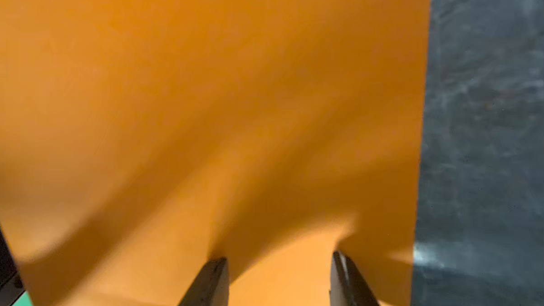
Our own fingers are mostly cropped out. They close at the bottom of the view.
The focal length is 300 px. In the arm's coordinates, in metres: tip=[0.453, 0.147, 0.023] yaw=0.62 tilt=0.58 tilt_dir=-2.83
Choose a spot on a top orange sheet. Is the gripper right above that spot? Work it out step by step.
Top orange sheet: pixel (174, 11)
Going straight down, the gripper lands at: (287, 271)
Offset right in the image ~ -0.021 m
Offset up in the image ~ 0.076 m
Image right, in the arm's axes = (cos(yaw), sin(yaw)) = (cos(0.62), sin(0.62)) = (0.814, 0.581)
Image up, in the arm's axes = (-sin(yaw), cos(yaw)) = (-0.581, 0.814)
Move = offset right * image right + offset up * image up = -0.021 * (0.814, 0.581) + 0.076 * (-0.581, 0.814) = (-0.061, 0.050) m
Goal = tip + move = (0.453, 0.147) + (-0.061, 0.050) = (0.392, 0.197) m
Length of the move = sqrt((-0.061)**2 + 0.050**2) = 0.079 m
Lined up (within 0.02 m)? 0.079 >= 0.02, so no
